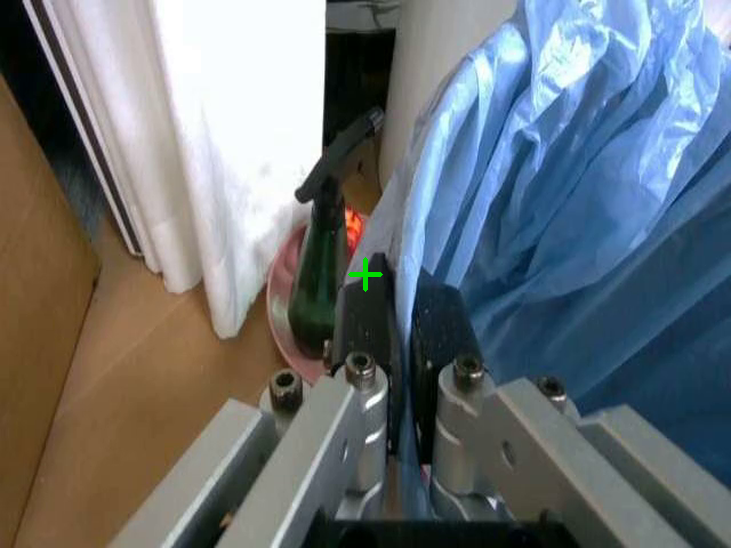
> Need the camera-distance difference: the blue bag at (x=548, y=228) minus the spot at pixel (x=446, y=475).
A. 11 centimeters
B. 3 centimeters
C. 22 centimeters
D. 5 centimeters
A
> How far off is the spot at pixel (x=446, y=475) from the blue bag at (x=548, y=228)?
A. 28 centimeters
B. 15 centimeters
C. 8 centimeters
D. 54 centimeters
B
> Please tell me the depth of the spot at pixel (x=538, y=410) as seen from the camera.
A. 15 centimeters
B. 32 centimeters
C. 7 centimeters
C
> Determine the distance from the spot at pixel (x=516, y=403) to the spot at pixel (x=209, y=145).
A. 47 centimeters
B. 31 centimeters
B
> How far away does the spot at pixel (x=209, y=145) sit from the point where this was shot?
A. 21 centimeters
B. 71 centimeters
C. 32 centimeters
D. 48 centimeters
C
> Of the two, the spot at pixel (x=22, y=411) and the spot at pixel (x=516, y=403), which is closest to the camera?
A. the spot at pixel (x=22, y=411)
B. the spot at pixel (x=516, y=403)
B
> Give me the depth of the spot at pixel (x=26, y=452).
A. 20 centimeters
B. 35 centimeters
B
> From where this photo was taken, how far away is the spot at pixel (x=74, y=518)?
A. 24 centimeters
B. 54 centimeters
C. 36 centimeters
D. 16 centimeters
C
